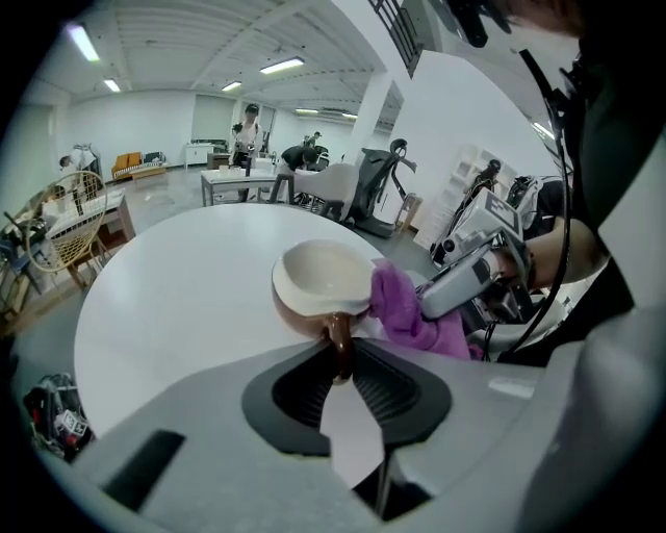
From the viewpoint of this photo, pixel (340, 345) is 0.098 m away.
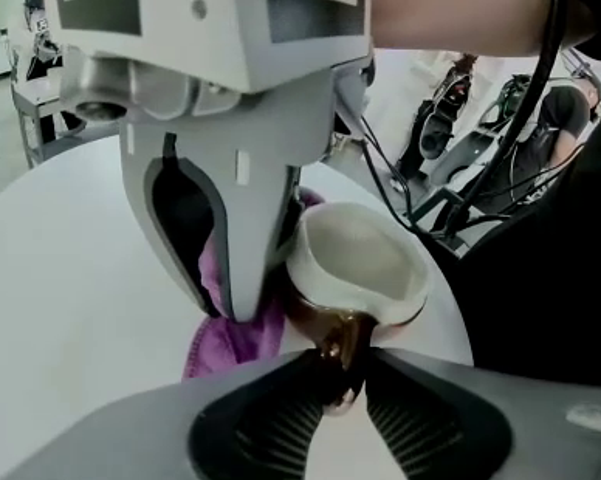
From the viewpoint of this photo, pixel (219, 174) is 0.097 m away.
